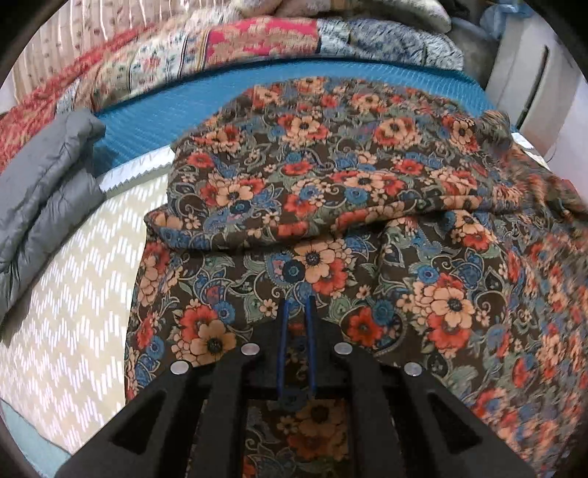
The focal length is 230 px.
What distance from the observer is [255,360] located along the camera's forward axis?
7.2 cm

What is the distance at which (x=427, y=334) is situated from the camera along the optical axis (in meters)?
0.088

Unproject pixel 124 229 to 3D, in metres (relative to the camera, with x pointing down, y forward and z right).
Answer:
(-0.015, 0.155, -0.143)

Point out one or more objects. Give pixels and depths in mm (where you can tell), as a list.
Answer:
- white appliance [529, 73]
- cream zigzag bedspread [74, 295]
- large floral garment [331, 191]
- grey padded jacket [40, 183]
- teal mat [176, 107]: 274 mm

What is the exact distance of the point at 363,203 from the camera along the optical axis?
12.4cm

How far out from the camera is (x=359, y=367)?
2.60 inches

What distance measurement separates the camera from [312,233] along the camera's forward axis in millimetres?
124

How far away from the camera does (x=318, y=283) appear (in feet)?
0.387

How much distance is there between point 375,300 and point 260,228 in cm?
7.2

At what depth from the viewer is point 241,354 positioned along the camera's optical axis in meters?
0.074

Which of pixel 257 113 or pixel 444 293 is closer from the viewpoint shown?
pixel 444 293

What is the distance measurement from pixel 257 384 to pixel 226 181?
137 millimetres

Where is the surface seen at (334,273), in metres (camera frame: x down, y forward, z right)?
(0.014, 0.119, 0.023)

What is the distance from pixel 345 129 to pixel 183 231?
161 mm

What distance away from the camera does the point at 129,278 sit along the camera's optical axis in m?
0.131

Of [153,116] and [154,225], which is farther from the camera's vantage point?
[153,116]

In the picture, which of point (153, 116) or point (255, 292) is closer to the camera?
point (255, 292)

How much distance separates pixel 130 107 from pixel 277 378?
53.7 cm
